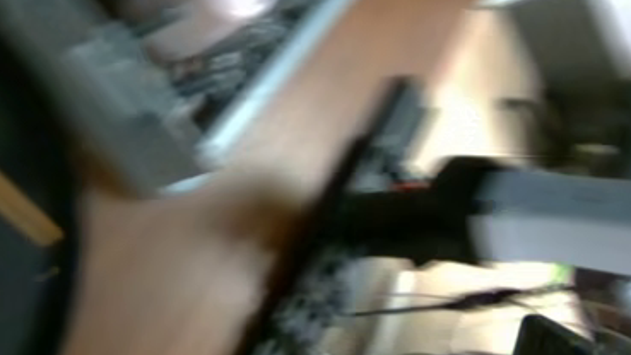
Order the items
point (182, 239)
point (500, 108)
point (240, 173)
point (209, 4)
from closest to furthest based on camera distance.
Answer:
1. point (209, 4)
2. point (182, 239)
3. point (240, 173)
4. point (500, 108)

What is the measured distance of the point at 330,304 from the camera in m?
0.521

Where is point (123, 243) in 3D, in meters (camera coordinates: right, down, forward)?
(-0.144, 0.049, 0.403)

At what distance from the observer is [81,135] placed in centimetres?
37.9

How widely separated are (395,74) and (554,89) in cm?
235.3

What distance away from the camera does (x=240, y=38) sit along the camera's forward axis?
0.473m

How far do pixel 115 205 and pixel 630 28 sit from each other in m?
2.594

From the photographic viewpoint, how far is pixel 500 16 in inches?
100.58

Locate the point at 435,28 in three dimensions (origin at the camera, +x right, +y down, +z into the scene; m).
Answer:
(0.151, -0.193, 0.729)

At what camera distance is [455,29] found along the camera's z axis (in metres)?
0.768

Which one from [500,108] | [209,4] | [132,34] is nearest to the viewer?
[209,4]

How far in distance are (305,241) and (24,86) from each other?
294mm

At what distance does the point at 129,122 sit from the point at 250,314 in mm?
220

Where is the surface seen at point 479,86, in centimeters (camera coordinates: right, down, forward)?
(66.2, -37.7, 235.4)

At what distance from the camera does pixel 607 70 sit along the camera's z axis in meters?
2.580

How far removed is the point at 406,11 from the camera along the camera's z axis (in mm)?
685

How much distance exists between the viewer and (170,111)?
1.062ft

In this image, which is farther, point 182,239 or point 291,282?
point 291,282

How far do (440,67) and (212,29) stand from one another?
1.433 ft

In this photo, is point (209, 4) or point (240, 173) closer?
point (209, 4)

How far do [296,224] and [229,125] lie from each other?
0.135 m

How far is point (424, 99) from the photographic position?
0.668m

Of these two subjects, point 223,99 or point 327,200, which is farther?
point 327,200
